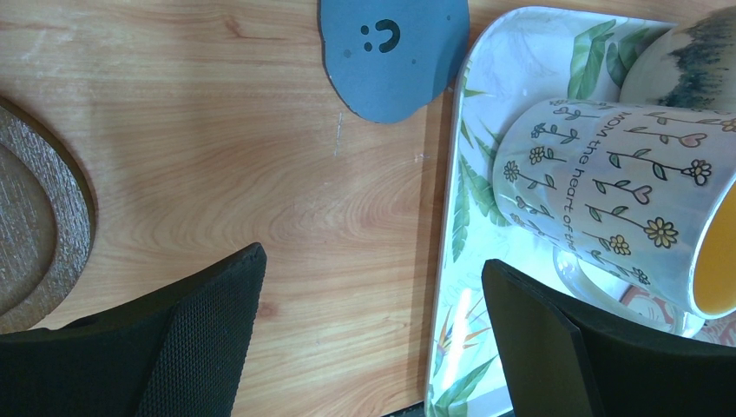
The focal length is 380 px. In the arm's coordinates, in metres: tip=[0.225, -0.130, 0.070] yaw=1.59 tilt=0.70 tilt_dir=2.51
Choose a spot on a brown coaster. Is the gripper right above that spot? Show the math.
Brown coaster: pixel (47, 208)
Going straight down, the gripper lands at: (322, 211)
Offset right in the image ≈ -0.113 m
Offset up in the image ≈ 0.020 m
Image right, in the arm's axes = (cos(yaw), sin(yaw)) = (cos(1.59), sin(1.59)) = (-0.019, 1.000)
Image up, in the arm's axes = (-sin(yaw), cos(yaw)) = (-1.000, -0.019)
Move = offset right · image right + offset up · image up = -0.113 · (-0.019, 1.000) + 0.020 · (-1.000, -0.019) = (-0.018, -0.113) m
New position = tip + move = (0.225, -0.130) + (-0.018, -0.113) = (0.207, -0.243) m
Distance to move = √((-0.018)² + (-0.113)²) = 0.114 m
Lined up (within 0.02 m)? 0.114 ≥ 0.02, so no
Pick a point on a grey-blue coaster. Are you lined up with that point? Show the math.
Grey-blue coaster: pixel (394, 41)
Going straight down, the gripper lands at: (322, 211)
Offset right in the image ≈ 0.039 m
Offset up in the image ≈ 0.086 m
Image right, in the arm's axes = (cos(yaw), sin(yaw)) = (cos(1.59), sin(1.59)) = (-0.019, 1.000)
Image up, in the arm's axes = (-sin(yaw), cos(yaw)) = (-1.000, -0.019)
Move = offset right · image right + offset up · image up = 0.039 · (-0.019, 1.000) + 0.086 · (-1.000, -0.019) = (-0.087, 0.037) m
New position = tip + move = (0.225, -0.130) + (-0.087, 0.037) = (0.138, -0.093) m
Distance to move = √((-0.087)² + 0.037²) = 0.095 m
Lined up (within 0.02 m)? 0.095 ≥ 0.02, so no
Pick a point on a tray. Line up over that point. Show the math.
Tray: pixel (540, 52)
Going straight down, the gripper lands at: (322, 211)
Offset right in the image ≈ 0.139 m
Offset up in the image ≈ 0.085 m
Image right, in the arm's axes = (cos(yaw), sin(yaw)) = (cos(1.59), sin(1.59)) = (-0.019, 1.000)
Image up, in the arm's axes = (-sin(yaw), cos(yaw)) = (-1.000, -0.019)
Move = offset right · image right + offset up · image up = 0.139 · (-0.019, 1.000) + 0.085 · (-1.000, -0.019) = (-0.088, 0.137) m
New position = tip + move = (0.225, -0.130) + (-0.088, 0.137) = (0.137, 0.007) m
Distance to move = √((-0.088)² + 0.137²) = 0.163 m
Lined up to begin with (within 0.02 m)? 0.163 ≥ 0.02, so no
